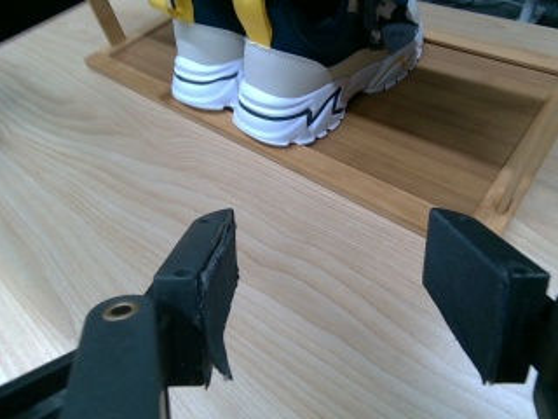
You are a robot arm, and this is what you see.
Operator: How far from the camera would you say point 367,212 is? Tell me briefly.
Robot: Approximately 26.2 centimeters.
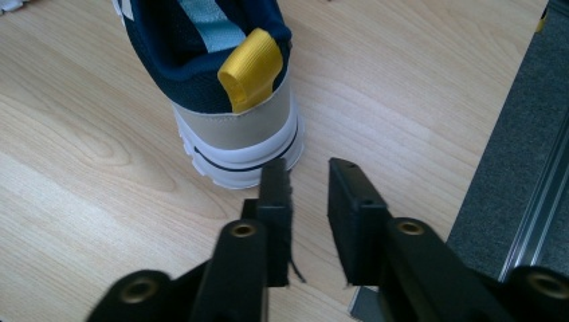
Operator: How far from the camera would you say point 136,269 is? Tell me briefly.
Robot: Approximately 18.8 centimeters.
